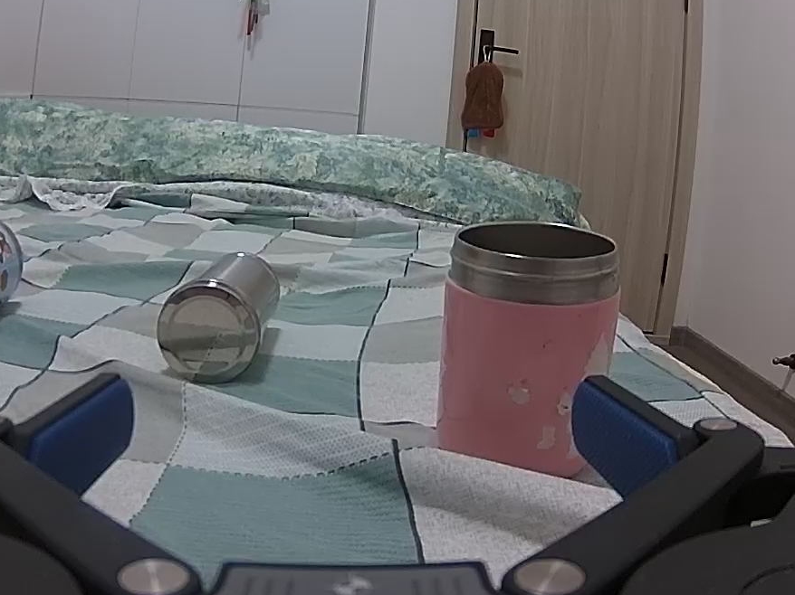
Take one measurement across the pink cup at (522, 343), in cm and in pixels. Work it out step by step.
Physical size ≈ 7.6 cm
Opposite edges: (443, 330), (609, 359)
Size in the image = √((609 - 443)² + (359 - 330)²) = 169 px
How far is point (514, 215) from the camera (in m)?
1.159
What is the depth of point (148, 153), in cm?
119.3
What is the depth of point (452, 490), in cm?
24.6
